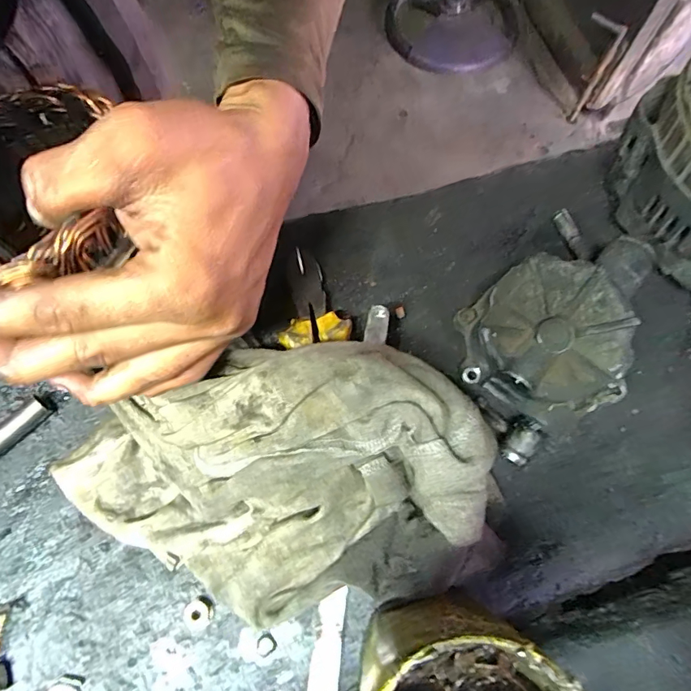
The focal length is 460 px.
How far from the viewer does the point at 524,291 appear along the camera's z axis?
244 mm

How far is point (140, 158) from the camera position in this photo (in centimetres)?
15.6

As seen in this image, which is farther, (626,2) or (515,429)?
(626,2)

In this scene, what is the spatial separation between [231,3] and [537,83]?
145.5 centimetres

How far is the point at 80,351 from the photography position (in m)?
0.180

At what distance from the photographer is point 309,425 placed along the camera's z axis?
0.225 meters

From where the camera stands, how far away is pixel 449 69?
4.853 feet

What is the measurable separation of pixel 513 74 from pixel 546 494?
1.537 metres

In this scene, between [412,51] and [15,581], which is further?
[412,51]

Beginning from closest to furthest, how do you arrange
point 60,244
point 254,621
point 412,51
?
point 60,244 < point 254,621 < point 412,51

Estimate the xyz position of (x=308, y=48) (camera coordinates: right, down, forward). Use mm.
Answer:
(-18, -142, 218)

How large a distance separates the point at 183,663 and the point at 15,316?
0.188 m

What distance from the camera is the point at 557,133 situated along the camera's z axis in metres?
1.297

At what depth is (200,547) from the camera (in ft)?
0.789

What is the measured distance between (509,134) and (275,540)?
1.452m

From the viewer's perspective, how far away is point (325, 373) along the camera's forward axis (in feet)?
0.738

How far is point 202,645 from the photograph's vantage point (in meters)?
0.233

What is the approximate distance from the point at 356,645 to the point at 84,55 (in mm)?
555

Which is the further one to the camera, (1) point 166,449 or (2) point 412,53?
(2) point 412,53

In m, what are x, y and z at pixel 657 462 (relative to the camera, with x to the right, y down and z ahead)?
(0.182, 0.068, 0.266)

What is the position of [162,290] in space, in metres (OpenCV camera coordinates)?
(-0.066, -0.020, 0.165)

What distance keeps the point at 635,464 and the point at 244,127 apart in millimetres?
278

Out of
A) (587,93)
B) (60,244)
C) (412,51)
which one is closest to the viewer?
(60,244)
